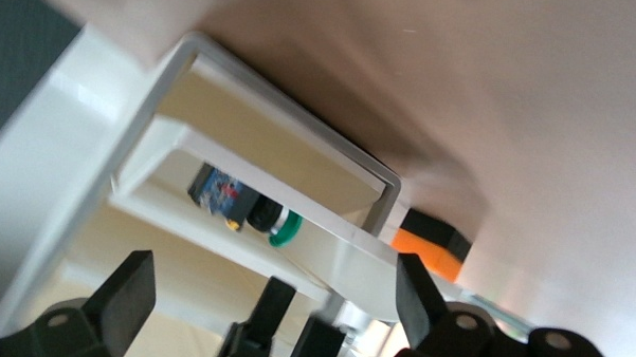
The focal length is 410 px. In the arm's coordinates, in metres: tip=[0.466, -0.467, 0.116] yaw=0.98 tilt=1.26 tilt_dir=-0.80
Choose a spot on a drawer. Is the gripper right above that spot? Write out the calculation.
Drawer: pixel (321, 214)
Where the gripper would land: (417, 38)
Error right in the image ≈ 0.004 m
Error up in the image ≈ -0.141 m
Image right, in the arm's axes = (cos(yaw), sin(yaw)) = (cos(0.98), sin(0.98)) = (0.557, 0.830)
Image up, in the arm's axes = (-sin(yaw), cos(yaw)) = (-0.830, 0.557)
Move = error right × image right + error up × image up = 0.004 × (0.557, 0.830) + (-0.141) × (-0.830, 0.557) = (0.119, -0.075) m
Target = tip + move = (0.466, -0.467) + (0.119, -0.075) = (0.585, -0.542) m
Length of the move = √(0.119² + (-0.075)²) = 0.141 m
Lined up (within 0.02 m)? 0.141 ≥ 0.02, so no
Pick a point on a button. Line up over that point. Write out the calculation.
Button: pixel (276, 226)
Where the gripper would land: (417, 38)
Error right in the image ≈ -0.024 m
Error up in the image ≈ -0.212 m
Image right, in the arm's axes = (cos(yaw), sin(yaw)) = (cos(0.98), sin(0.98)) = (0.557, 0.830)
Image up, in the arm's axes = (-sin(yaw), cos(yaw)) = (-0.830, 0.557)
Move = error right × image right + error up × image up = -0.024 × (0.557, 0.830) + (-0.212) × (-0.830, 0.557) = (0.163, -0.138) m
Target = tip + move = (0.466, -0.467) + (0.163, -0.138) = (0.629, -0.605) m
Length of the move = √(0.163² + (-0.138)²) = 0.214 m
Lined up before the move (within 0.02 m)? 0.214 ≥ 0.02, so no
